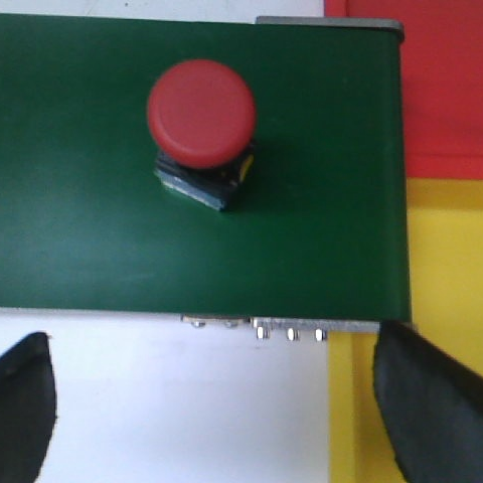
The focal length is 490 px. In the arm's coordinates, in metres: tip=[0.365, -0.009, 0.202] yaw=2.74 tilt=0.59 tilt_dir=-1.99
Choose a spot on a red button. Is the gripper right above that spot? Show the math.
Red button: at (200, 113)
Spot straight below the gripper: (216, 354)
Error right in the picture ≈ -0.006 m
Error up in the picture ≈ 0.086 m
Picture right, in the arm's axes = (cos(yaw), sin(yaw)) = (cos(2.74), sin(2.74)) = (-0.920, 0.391)
Picture up, in the arm's axes = (-sin(yaw), cos(yaw)) = (-0.391, -0.920)
Move = error right * picture right + error up * picture up = -0.006 * (-0.920, 0.391) + 0.086 * (-0.391, -0.920) = (-0.028, -0.081) m
Target = tip + move = (0.365, -0.009) + (-0.028, -0.081) = (0.337, -0.090) m
Length of the move = sqrt((-0.028)^2 + (-0.081)^2) = 0.086 m
Lined up (within 0.02 m)? 0.086 >= 0.02, so no
